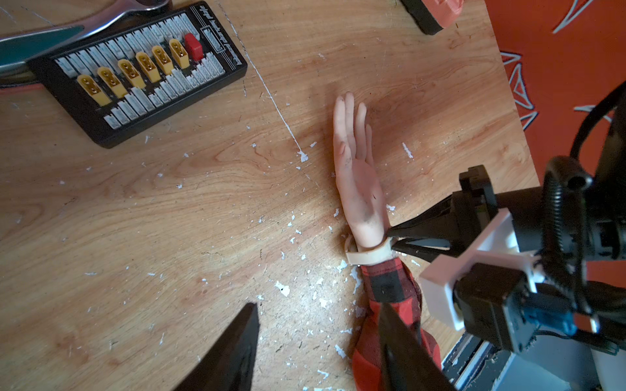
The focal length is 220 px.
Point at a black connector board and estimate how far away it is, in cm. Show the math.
Position in the image: (125, 78)
Opposite edges: (64, 107), (220, 24)
Size in pixels = √((220 − 64)² + (107 − 24)²) = 177 px
Actual size ≈ 14.2 cm
Distance = focal length × actual size / size in pixels = 220 × 14.2 / 177 = 17.6 cm
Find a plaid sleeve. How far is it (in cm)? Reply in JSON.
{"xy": [390, 284], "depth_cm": 25.0}
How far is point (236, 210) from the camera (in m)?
0.223
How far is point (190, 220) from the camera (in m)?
0.205
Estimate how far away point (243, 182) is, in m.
0.228
